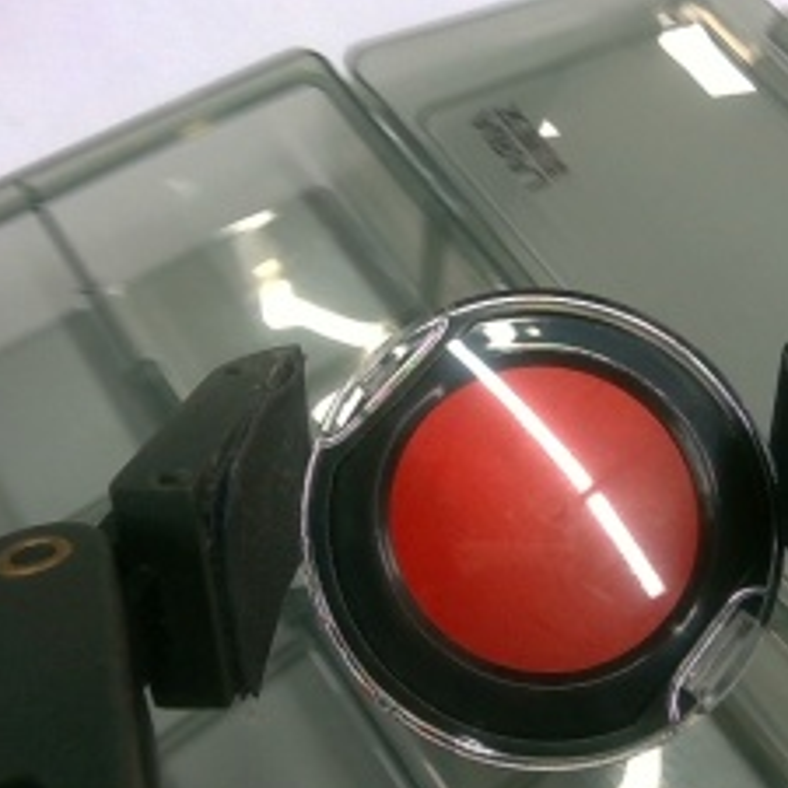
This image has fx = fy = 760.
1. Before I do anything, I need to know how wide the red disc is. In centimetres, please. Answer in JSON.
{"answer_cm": 3.5}
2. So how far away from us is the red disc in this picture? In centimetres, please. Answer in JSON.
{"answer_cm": 8.6}
